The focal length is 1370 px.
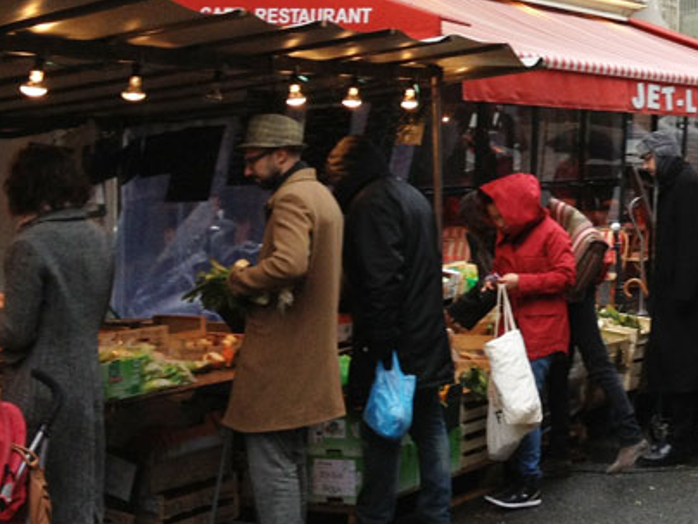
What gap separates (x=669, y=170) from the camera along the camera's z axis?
8123 mm

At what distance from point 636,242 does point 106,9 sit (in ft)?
32.6

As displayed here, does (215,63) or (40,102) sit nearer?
(215,63)

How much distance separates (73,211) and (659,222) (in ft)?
13.9

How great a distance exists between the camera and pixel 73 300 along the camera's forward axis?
4.96 metres

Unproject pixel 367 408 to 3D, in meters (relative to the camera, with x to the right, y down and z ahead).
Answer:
(0.09, 0.69, 6.40)

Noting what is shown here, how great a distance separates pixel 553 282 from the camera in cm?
755

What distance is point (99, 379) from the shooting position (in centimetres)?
514

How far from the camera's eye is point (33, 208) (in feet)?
16.3

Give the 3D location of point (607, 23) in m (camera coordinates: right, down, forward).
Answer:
(3.05, -2.82, 16.01)

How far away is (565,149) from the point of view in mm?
15071

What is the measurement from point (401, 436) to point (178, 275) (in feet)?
11.5

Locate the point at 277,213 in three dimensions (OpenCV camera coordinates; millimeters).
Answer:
(-307, -208, 5881)

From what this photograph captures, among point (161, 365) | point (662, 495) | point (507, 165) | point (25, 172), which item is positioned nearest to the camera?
point (25, 172)

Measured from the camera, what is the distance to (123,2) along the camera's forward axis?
17.7ft

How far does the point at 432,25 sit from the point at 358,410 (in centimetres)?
308

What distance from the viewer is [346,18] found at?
937 cm

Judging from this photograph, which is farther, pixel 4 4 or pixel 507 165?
pixel 507 165

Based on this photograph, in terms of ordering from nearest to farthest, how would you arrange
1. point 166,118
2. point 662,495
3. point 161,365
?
1. point 161,365
2. point 662,495
3. point 166,118

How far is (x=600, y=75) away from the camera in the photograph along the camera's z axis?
1063cm

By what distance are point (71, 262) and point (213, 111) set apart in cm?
395

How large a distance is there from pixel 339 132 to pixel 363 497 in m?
3.06

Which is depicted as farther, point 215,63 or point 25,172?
point 215,63
